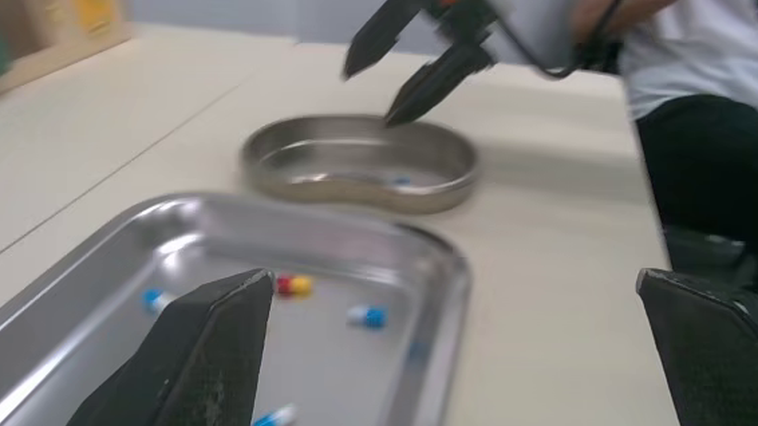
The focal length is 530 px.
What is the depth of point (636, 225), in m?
0.362
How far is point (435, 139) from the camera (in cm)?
42.6
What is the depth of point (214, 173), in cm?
38.7
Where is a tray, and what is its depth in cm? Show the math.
Pixel: (417, 168)
Edges: (243, 149), (477, 174)
Apparent size = √((477 - 243)² + (174 - 149)²) = 235 px
True size ≈ 16.6 cm
Distance = focal length × true size / apparent size = 530 × 16.6 / 235 = 37.4 cm
